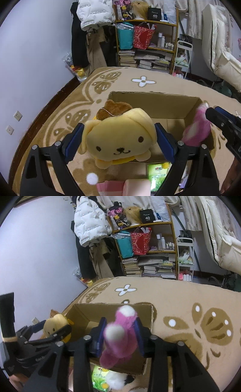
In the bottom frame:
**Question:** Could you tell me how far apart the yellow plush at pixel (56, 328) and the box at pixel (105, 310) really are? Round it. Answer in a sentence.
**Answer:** It's about 0.14 m.

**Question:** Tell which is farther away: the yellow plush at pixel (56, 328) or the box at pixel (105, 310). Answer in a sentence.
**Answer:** The more distant is the box.

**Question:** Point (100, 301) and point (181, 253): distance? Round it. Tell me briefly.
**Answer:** About 1.01 m, straight-line.

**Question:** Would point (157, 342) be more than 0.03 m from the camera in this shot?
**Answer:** yep

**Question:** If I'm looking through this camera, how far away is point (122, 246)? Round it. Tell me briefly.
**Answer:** Roughly 0.95 m from the viewpoint.

